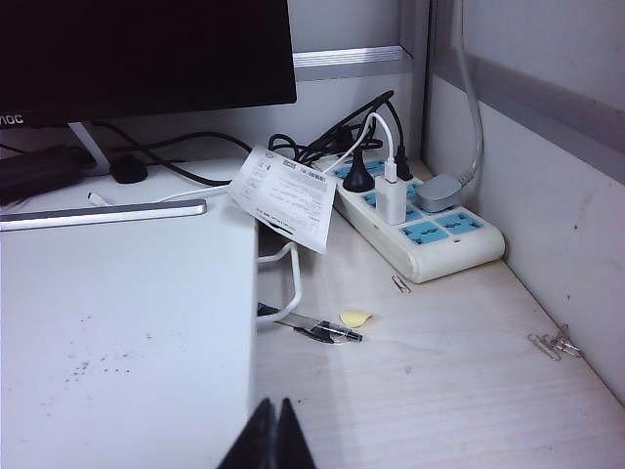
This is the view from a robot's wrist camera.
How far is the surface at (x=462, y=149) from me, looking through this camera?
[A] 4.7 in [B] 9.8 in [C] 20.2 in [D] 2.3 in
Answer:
C
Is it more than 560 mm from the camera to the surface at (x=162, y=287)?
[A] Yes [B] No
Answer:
B
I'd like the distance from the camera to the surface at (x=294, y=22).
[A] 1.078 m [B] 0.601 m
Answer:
B
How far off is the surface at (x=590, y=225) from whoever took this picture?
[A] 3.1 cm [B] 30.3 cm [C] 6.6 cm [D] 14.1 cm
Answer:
B
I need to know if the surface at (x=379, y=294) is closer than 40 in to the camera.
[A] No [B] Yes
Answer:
B
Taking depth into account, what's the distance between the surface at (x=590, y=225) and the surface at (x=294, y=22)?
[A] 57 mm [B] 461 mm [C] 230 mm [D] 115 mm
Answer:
B
